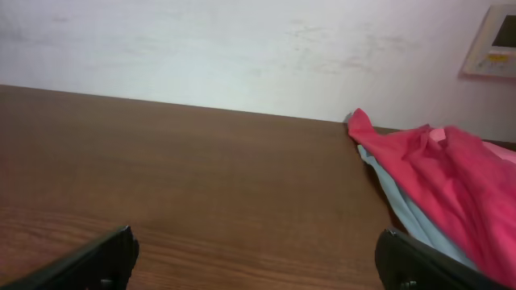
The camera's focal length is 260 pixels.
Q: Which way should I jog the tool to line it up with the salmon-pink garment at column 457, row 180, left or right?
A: right
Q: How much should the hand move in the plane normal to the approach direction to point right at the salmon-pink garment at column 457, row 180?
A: 10.7 in to the right, 4.7 in down
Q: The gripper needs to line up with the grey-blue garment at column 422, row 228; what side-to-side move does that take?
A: 8.2 in to the right
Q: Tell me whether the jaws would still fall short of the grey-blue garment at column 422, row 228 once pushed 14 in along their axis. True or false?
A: false
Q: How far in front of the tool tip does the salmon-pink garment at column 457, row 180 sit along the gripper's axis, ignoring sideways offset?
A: ~9.0 in
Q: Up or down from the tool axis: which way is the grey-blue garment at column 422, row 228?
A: down
